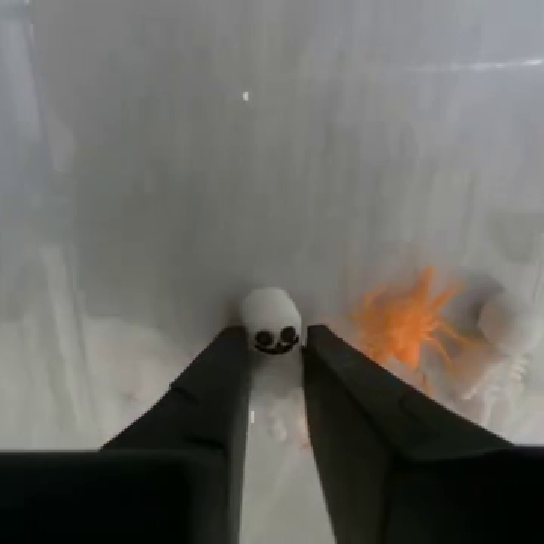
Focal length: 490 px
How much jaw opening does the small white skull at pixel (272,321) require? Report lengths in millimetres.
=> 11 millimetres
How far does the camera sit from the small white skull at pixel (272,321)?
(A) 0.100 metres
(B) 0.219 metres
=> A
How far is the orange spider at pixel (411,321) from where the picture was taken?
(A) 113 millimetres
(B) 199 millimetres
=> A
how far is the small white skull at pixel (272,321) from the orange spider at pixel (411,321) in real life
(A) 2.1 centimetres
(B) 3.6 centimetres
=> B
